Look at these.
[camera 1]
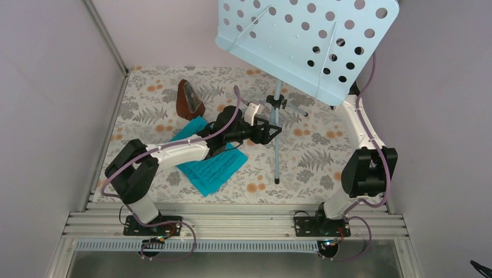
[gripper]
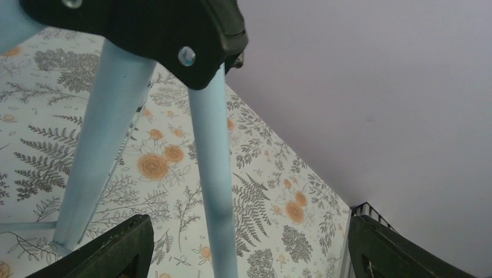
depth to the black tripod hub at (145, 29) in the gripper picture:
8 centimeters
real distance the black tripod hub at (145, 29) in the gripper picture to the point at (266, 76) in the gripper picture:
53 centimeters
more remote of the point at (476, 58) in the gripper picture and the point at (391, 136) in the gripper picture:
the point at (391, 136) in the gripper picture
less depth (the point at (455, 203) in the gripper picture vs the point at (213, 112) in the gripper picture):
the point at (213, 112) in the gripper picture
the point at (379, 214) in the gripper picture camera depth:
60 centimeters
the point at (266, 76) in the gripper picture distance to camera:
59 centimeters
